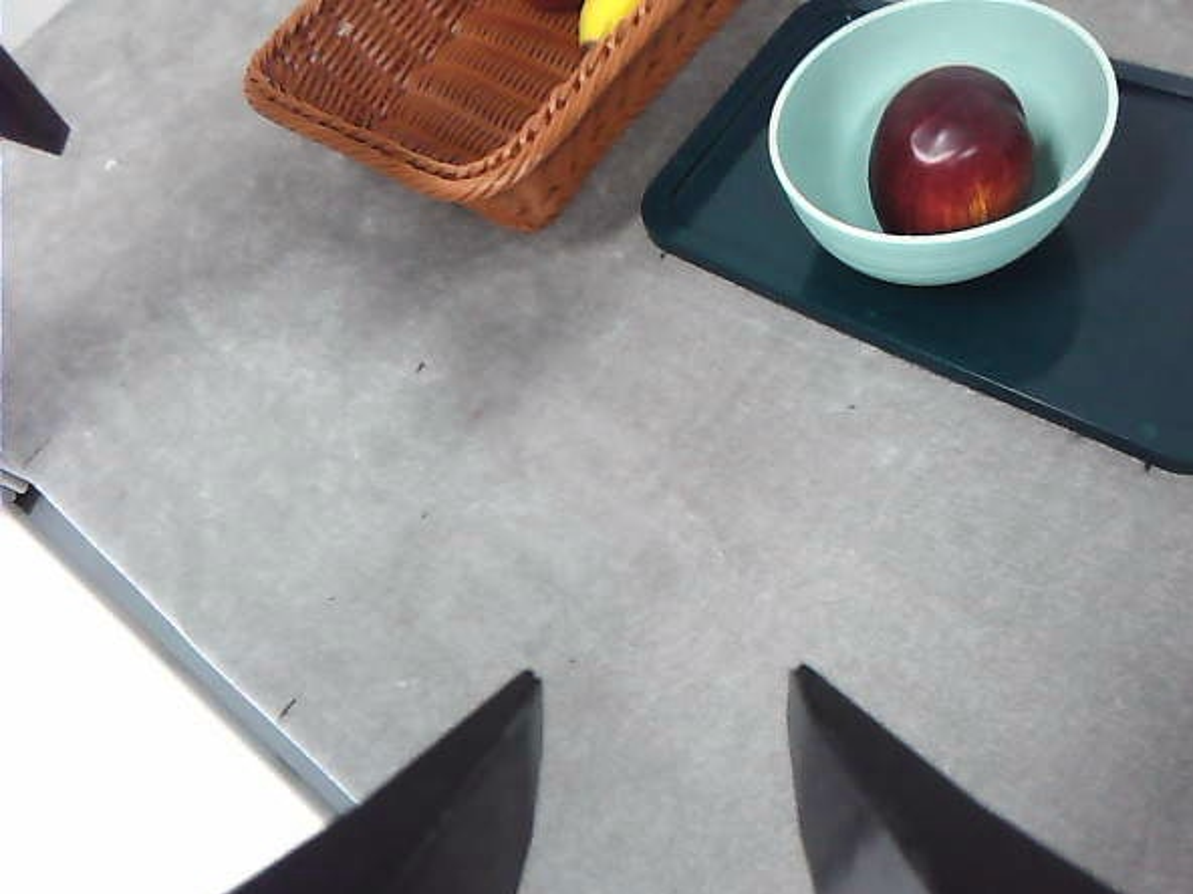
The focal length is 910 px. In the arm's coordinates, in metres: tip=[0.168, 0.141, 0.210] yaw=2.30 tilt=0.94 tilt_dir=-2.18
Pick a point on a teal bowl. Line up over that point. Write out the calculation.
Teal bowl: at (837, 125)
Spot straight below the gripper: (847, 876)
Gap right in the picture ≈ 0.030 m
Gap up in the picture ≈ 0.275 m
Picture right, in the arm's axes = (cos(yaw), sin(yaw)) = (cos(2.30), sin(2.30)) = (-0.666, 0.746)
Picture up, in the arm's axes = (-sin(yaw), cos(yaw)) = (-0.746, -0.666)
Move = gap right · picture right + gap up · picture up = 0.030 · (-0.666, 0.746) + 0.275 · (-0.746, -0.666) = (-0.225, -0.161) m
Target = tip + move = (0.168, 0.141) + (-0.225, -0.161) = (-0.057, -0.020) m
Length of the move = √((-0.225)² + (-0.161)²) = 0.277 m
Lined up before moving (within 0.02 m)? 0.277 ≥ 0.02, so no
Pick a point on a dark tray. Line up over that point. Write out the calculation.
Dark tray: at (1189, 301)
Spot straight below the gripper: (847, 876)
Gap right in the picture ≈ 0.142 m
Gap up in the picture ≈ 0.186 m
Picture right, in the arm's axes = (cos(yaw), sin(yaw)) = (cos(2.30), sin(2.30)) = (-0.666, 0.746)
Picture up, in the arm's axes = (-sin(yaw), cos(yaw)) = (-0.746, -0.666)
Move = gap right · picture right + gap up · picture up = 0.142 · (-0.666, 0.746) + 0.186 · (-0.746, -0.666) = (-0.233, -0.018) m
Target = tip + move = (0.168, 0.141) + (-0.233, -0.018) = (-0.065, 0.123) m
Length of the move = √((-0.233)² + (-0.018)²) = 0.234 m
Lined up before moving (within 0.02 m)? 0.234 ≥ 0.02, so no
